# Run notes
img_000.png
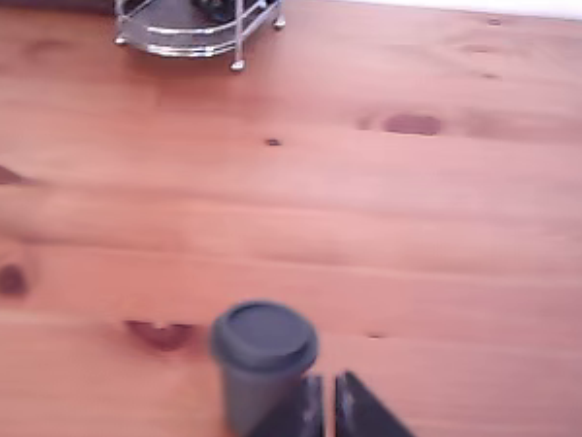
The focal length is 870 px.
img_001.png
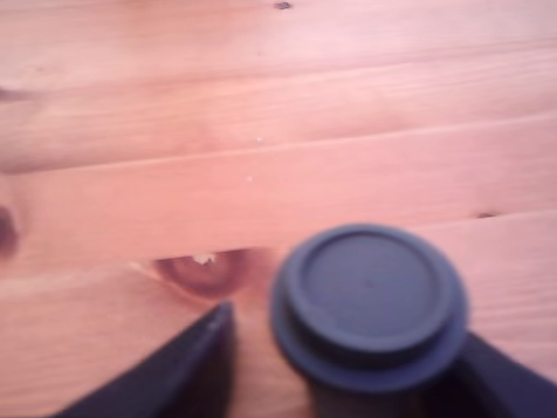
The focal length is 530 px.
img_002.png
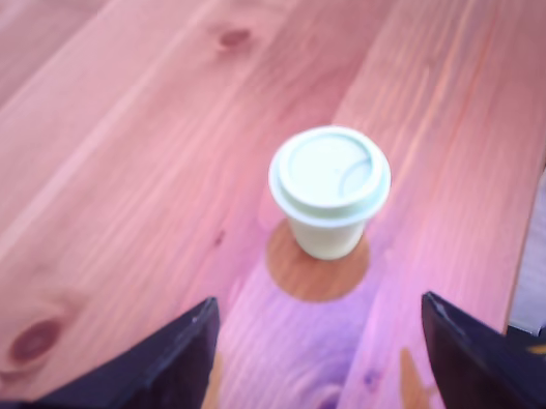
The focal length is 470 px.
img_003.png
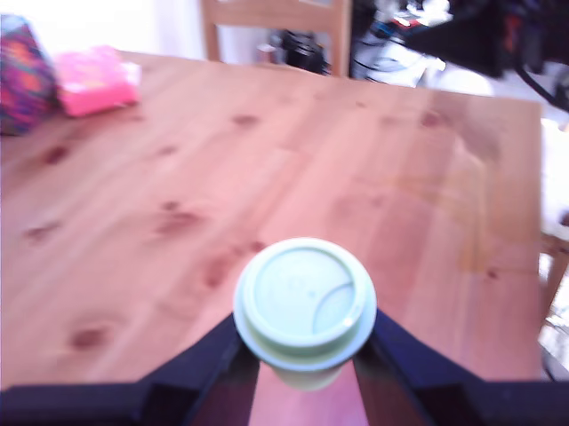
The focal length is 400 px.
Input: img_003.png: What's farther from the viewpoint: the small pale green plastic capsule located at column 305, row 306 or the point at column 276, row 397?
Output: the point at column 276, row 397
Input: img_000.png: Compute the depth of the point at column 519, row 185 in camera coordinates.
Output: 18.8 inches
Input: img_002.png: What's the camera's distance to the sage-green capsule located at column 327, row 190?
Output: 5.4 inches
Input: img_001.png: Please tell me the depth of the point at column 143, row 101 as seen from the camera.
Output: 8.6 inches
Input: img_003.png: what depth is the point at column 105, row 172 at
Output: 17.8 inches
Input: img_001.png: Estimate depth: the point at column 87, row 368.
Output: 5.3 inches
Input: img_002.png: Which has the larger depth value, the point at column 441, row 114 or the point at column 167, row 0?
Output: the point at column 167, row 0
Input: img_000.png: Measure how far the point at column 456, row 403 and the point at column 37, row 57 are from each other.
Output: 14.3 inches
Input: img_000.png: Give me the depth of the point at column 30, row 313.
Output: 13.9 inches
